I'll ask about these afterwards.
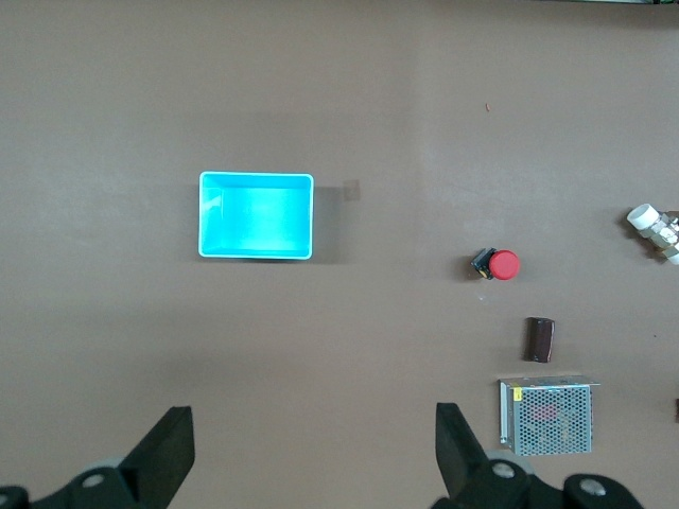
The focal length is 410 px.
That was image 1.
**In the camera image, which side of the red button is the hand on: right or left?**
left

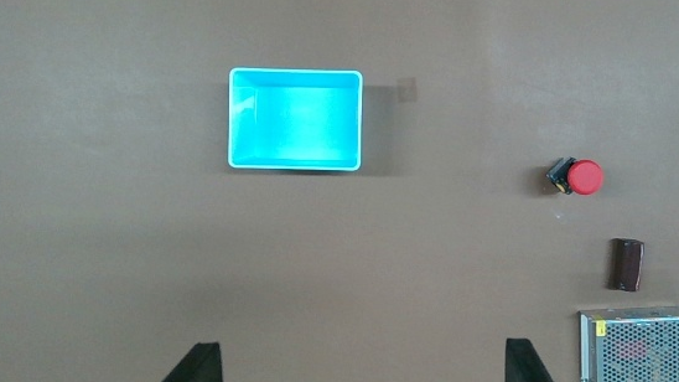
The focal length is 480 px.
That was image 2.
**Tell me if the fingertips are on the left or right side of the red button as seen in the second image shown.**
left

